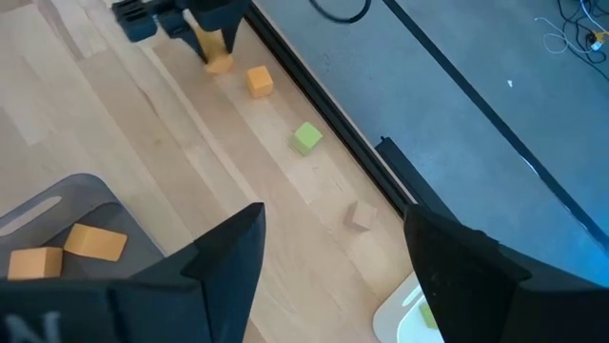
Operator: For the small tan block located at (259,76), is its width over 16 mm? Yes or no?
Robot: Yes
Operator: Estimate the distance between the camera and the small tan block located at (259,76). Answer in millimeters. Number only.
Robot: 434
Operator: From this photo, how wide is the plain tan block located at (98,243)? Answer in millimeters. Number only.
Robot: 29
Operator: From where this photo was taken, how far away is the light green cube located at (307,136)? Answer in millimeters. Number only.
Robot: 421
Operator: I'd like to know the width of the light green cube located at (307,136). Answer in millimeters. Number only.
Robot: 32
